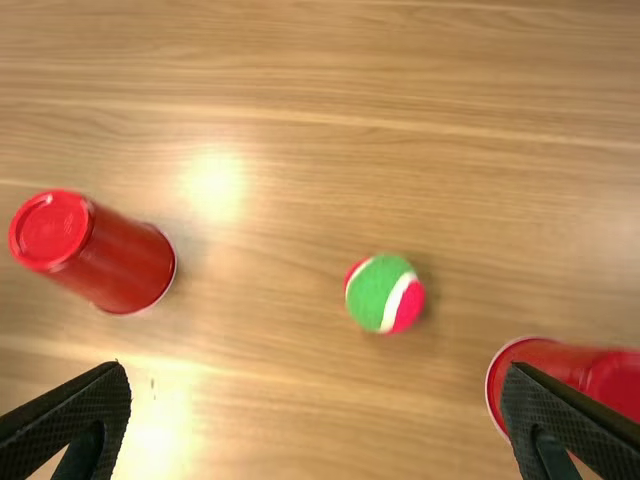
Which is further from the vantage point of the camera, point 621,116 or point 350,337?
point 621,116

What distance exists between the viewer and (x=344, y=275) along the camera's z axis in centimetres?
36.8

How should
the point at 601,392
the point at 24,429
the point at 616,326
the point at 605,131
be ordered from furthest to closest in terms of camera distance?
the point at 605,131 > the point at 616,326 > the point at 601,392 > the point at 24,429

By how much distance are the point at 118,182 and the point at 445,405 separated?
1.287 ft

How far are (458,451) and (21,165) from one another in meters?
0.532

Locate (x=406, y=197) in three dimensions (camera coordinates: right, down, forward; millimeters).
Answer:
(93, -44, 388)

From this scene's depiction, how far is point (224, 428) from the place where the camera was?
333 mm

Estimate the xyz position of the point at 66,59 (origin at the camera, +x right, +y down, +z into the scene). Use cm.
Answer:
(-30.8, -22.8, 47.8)

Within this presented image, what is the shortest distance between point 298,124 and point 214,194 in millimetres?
119

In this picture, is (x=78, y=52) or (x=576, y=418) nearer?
(x=576, y=418)

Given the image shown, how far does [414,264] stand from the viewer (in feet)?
1.201

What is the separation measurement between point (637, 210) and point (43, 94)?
66.0 cm

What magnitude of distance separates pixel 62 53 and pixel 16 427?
22.24 inches

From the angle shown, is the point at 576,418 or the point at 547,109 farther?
the point at 547,109

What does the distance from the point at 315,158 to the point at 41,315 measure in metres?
0.315

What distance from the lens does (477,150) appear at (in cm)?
39.8

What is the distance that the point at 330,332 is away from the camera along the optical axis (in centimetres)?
35.2

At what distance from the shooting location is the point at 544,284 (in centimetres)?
35.2

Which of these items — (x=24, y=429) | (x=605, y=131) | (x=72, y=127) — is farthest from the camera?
(x=72, y=127)

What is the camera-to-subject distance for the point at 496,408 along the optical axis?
0.316 meters

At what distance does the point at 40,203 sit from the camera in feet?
0.939

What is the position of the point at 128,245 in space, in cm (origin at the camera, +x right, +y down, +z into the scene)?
(-15.2, 0.3, 31.8)

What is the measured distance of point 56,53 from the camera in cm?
48.3
